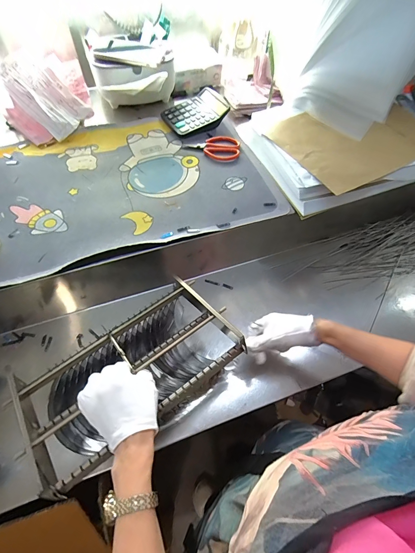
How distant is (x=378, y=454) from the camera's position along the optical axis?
0.185 metres

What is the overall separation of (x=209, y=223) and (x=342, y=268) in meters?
0.356

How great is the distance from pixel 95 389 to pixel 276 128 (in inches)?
24.39

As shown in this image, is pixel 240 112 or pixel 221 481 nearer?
pixel 240 112

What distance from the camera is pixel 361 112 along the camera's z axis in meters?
0.690

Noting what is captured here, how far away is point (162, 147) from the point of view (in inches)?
26.76

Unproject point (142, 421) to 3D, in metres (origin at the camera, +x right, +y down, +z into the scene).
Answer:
(-0.076, 0.171, 0.352)

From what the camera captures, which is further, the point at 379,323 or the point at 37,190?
the point at 379,323

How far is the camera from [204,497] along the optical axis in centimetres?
106.0

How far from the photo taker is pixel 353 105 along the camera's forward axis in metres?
0.673

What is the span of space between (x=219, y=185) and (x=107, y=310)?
0.355 meters

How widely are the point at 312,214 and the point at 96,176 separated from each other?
448mm

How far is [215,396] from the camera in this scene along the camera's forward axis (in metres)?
0.553

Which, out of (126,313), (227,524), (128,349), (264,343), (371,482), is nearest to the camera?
(371,482)

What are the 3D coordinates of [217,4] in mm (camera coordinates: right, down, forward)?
(25, -690, 756)

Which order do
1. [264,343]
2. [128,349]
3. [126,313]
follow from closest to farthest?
1. [264,343]
2. [128,349]
3. [126,313]

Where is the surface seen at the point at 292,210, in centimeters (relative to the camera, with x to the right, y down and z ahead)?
(17.4, -13.5, 61.2)

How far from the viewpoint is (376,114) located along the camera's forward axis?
69.8 cm

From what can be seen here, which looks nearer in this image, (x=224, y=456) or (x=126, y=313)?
(x=126, y=313)

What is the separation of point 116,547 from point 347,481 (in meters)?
0.249

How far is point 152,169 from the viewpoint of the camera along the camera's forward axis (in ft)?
2.085

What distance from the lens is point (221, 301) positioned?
0.658 meters

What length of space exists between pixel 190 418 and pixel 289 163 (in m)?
0.526
